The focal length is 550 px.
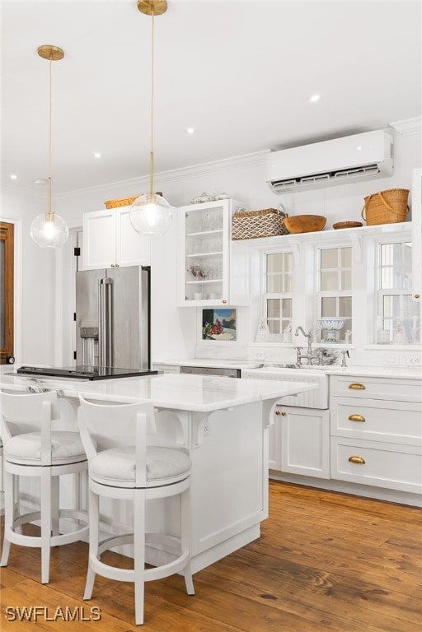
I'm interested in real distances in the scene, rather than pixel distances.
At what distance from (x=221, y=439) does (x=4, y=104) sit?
9.33ft

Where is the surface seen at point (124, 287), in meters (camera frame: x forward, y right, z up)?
(5.18, -0.81, 0.27)

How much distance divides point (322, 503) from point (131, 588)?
5.79ft

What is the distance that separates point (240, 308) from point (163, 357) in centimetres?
85

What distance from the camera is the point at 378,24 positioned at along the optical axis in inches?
113

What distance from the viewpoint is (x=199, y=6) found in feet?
8.86

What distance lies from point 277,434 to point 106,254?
2472 mm

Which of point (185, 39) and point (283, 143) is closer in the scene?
point (185, 39)

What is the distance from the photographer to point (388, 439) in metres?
3.83

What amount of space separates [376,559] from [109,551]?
139 cm

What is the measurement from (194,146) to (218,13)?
6.74 feet

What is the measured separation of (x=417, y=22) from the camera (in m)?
2.85

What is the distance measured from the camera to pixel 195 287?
208 inches

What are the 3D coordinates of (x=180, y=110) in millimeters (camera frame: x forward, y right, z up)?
(4008, -218, 1489)

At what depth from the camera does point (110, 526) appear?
113 inches

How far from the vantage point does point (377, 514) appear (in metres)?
3.62

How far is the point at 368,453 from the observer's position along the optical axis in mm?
3914

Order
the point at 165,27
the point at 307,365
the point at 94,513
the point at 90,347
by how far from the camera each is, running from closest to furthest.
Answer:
1. the point at 94,513
2. the point at 165,27
3. the point at 307,365
4. the point at 90,347

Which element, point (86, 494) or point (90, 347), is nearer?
point (86, 494)

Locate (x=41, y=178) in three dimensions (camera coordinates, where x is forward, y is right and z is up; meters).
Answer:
(5.91, -1.81, 1.47)

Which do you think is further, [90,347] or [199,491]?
[90,347]

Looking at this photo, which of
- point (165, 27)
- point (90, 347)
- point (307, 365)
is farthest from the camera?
point (90, 347)

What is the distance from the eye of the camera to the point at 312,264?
488 cm
